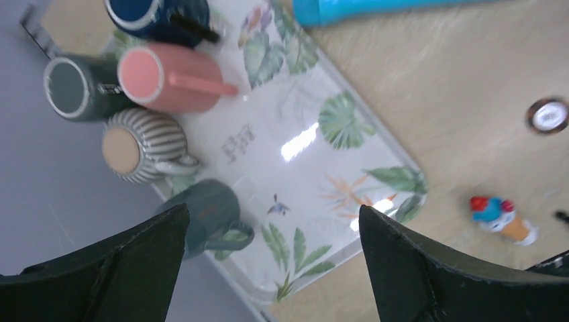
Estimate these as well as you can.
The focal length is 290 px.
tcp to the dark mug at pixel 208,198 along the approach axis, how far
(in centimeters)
About 13.4 centimeters along the axis.

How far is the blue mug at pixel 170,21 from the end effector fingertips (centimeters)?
That's about 27.2 centimeters.

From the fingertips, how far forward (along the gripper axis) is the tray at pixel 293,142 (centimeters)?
19.1 centimeters ahead.

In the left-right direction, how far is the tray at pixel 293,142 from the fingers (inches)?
My estimate is 0.6 inches right.

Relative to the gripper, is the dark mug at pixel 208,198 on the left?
Yes

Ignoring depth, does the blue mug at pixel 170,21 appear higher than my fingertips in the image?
Yes.

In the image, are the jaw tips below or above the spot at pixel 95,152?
In the image, the jaw tips are below the spot at pixel 95,152.

